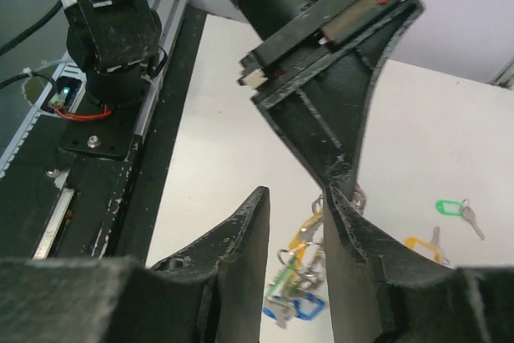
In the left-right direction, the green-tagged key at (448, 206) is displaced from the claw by 224 millimetres to the right.
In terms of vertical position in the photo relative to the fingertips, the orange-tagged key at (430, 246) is further down.
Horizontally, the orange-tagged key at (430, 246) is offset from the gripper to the right.
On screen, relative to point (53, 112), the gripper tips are lower.
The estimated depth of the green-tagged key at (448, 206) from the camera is 533 millimetres.
